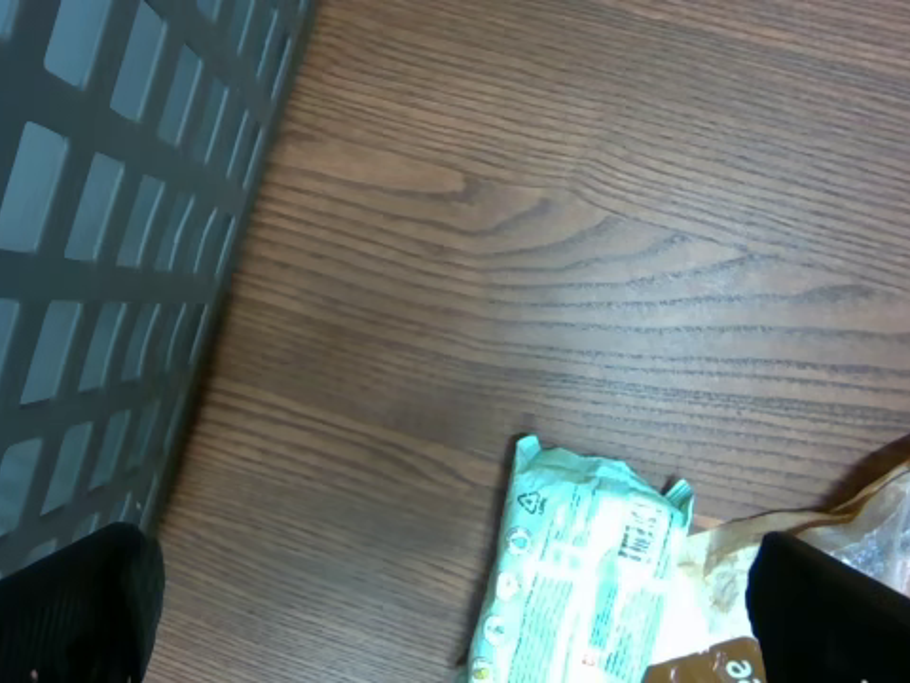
Measured along the approach axis, the fingertips are short of the teal packet by 12.6 cm.
In the left-right direction, the teal packet is displaced from the claw by 6.2 cm to the right.
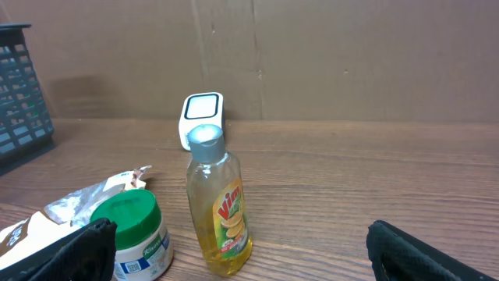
Measured along the approach axis, the fingertips are short of the bottle at (215, 195) by 11.3 cm.
In the left-right direction, the jar is displaced from the claw by 12.1 cm to the left.
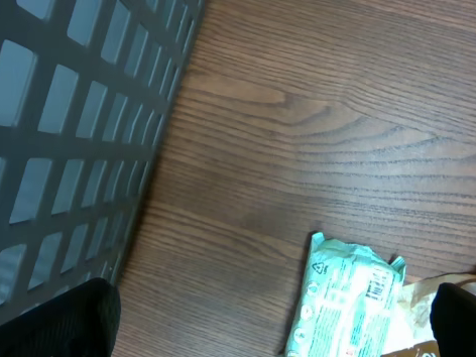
Measured along the approach axis, the fingertips are short of the grey basket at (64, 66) by 5.6 cm.
In the left-right direction, the grey basket is displaced from the claw by 7.5 cm to the left.
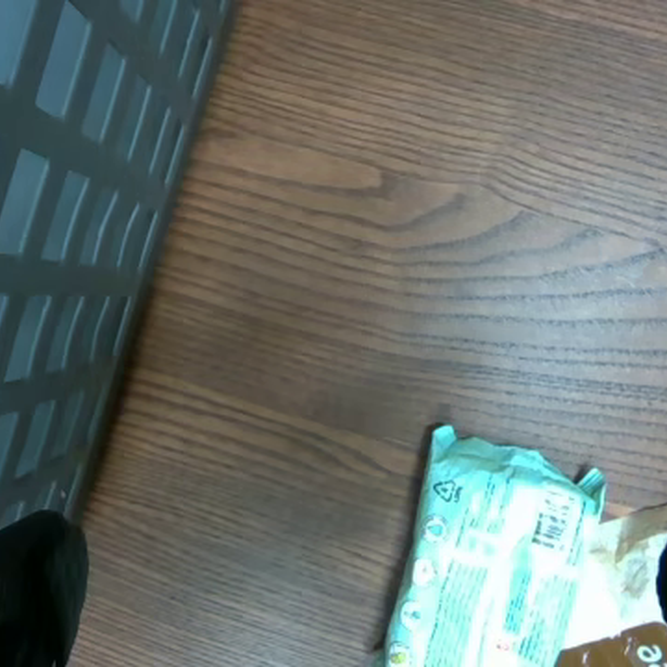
Measured along the approach axis, the fingertips are short of the teal packet by 12.6 cm.
In the left-right direction, the teal packet is displaced from the claw by 6.2 cm to the right.
